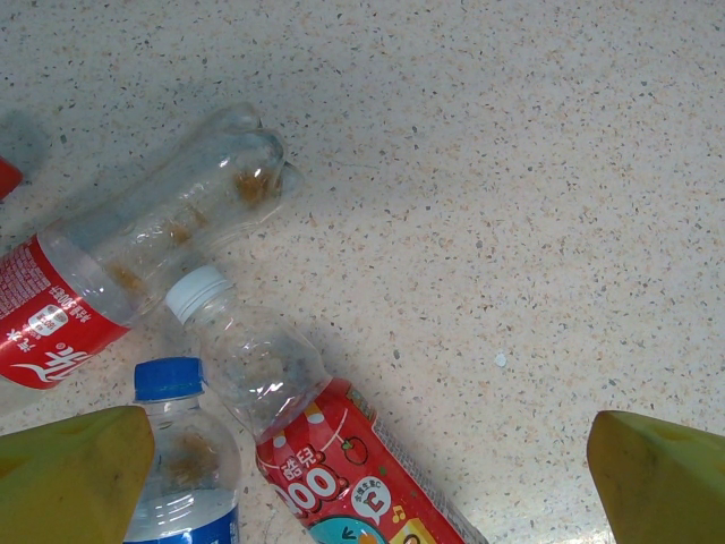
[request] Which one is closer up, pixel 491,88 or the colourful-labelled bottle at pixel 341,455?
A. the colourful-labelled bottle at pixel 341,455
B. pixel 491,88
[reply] A
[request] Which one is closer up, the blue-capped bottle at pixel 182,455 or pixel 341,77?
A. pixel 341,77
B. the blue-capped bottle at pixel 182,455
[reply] B
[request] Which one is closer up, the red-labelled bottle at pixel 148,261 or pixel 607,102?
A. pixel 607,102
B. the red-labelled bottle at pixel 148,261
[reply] B
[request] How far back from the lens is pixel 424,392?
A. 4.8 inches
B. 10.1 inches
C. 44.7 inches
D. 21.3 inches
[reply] B
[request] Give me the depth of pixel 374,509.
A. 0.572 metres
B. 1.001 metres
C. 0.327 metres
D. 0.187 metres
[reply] D
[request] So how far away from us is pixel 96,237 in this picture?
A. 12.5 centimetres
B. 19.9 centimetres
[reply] B
